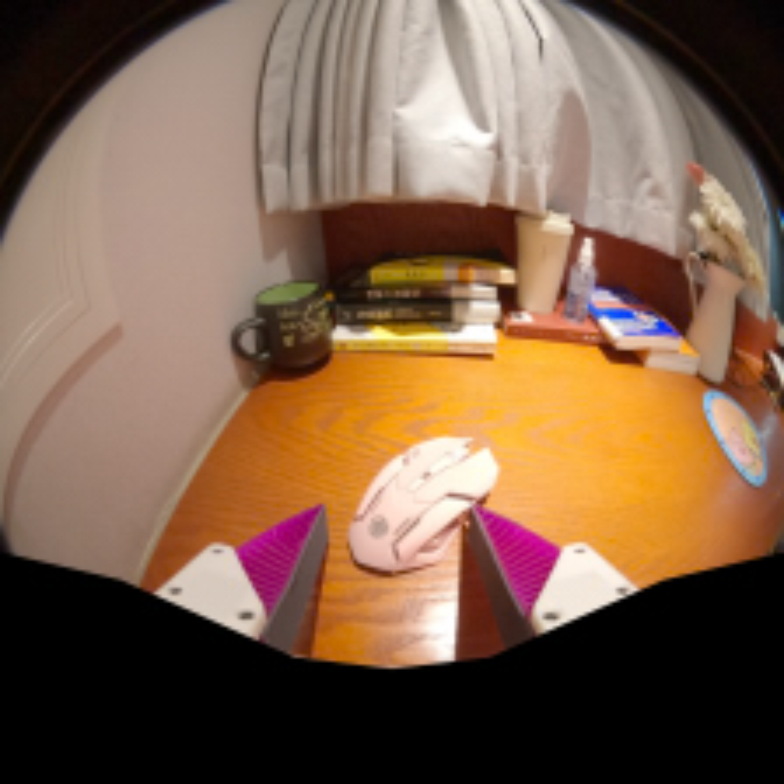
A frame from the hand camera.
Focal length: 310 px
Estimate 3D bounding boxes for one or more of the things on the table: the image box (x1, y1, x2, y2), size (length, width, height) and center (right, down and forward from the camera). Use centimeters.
- pink computer mouse: [350, 438, 500, 574]; [11.5, 6.0, 3.7]; [2.2, 7.6, 19.8] cm

